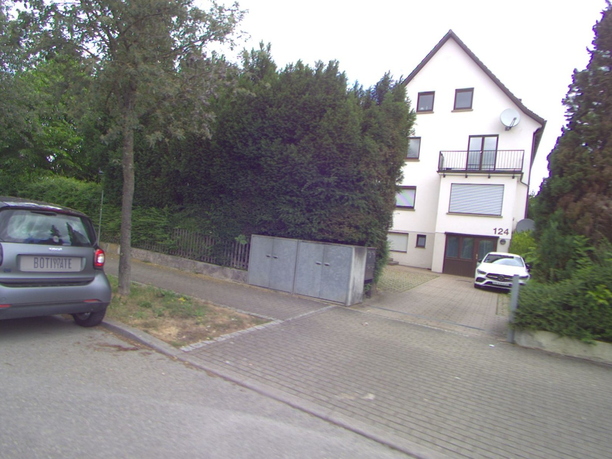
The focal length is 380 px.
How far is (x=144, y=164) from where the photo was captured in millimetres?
11092

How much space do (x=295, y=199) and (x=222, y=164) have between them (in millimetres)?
2296

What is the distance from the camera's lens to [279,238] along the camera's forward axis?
9044mm

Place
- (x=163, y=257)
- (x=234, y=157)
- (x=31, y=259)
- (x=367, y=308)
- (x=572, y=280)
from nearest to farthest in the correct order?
1. (x=31, y=259)
2. (x=572, y=280)
3. (x=367, y=308)
4. (x=234, y=157)
5. (x=163, y=257)

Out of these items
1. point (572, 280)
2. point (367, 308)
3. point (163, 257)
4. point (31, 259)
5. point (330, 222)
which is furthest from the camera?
point (163, 257)

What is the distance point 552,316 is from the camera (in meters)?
6.21

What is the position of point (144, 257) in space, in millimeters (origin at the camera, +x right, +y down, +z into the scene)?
(-4959, 831, 11459)

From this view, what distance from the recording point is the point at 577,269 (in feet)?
22.1

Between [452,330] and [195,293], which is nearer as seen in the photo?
[452,330]

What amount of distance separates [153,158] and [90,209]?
3.79 meters

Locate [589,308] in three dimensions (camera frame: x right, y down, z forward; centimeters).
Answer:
(441, 118, 595)

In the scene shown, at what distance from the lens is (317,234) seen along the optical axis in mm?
8934

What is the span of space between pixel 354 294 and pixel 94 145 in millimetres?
9447

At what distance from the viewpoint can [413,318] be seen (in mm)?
7761

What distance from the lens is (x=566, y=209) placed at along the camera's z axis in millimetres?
7222

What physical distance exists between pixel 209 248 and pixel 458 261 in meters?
14.3

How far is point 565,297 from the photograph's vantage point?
615 centimetres

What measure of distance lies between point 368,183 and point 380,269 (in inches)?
93.1

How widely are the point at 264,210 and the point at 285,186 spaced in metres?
0.82

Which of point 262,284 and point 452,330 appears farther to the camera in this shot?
point 262,284

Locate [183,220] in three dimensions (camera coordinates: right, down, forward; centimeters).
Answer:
(-358, -26, 1089)

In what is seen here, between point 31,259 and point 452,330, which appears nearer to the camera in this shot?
point 31,259

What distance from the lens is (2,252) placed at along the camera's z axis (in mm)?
3922
